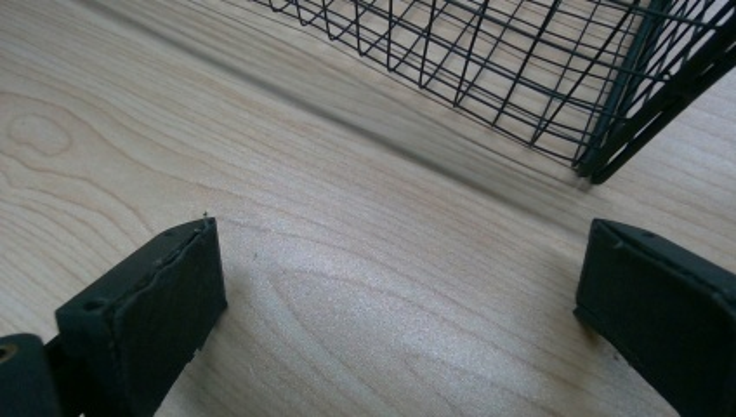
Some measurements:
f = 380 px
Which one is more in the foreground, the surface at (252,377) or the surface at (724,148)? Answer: surface at (252,377)
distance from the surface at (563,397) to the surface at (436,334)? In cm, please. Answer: 3.1
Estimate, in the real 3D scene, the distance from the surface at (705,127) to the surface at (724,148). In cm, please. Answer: 0.9
